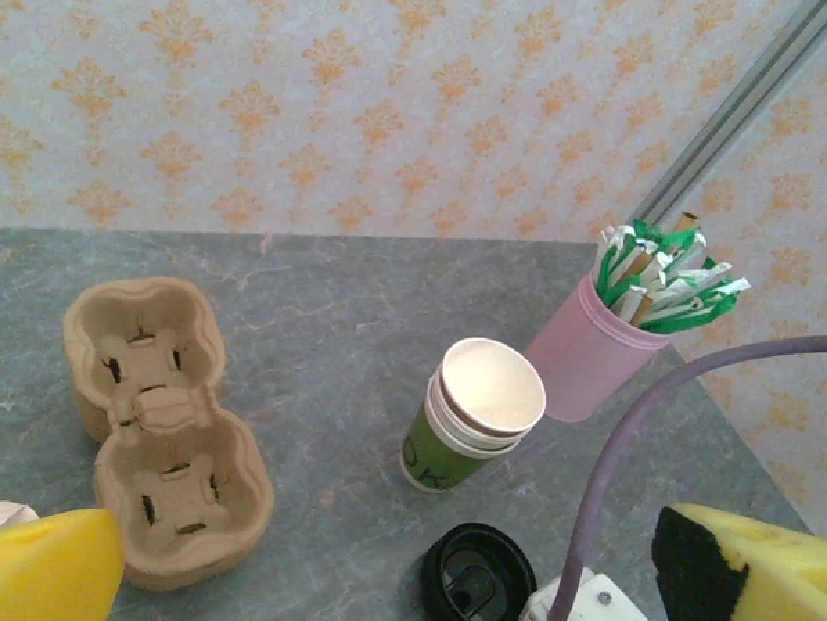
Q: With a barrier placed midway between the coffee @ 456,440 and the brown two-cup carrier @ 164,442, which side of it in the image, right or left, would the arm reach to grab the brown two-cup carrier @ 164,442?
A) right
B) left
A: B) left
Q: Told to pick the object farther right in the photo, which should the robot choose: the brown two-cup carrier @ 164,442 or the coffee @ 456,440?
A) the brown two-cup carrier
B) the coffee
A: B) the coffee
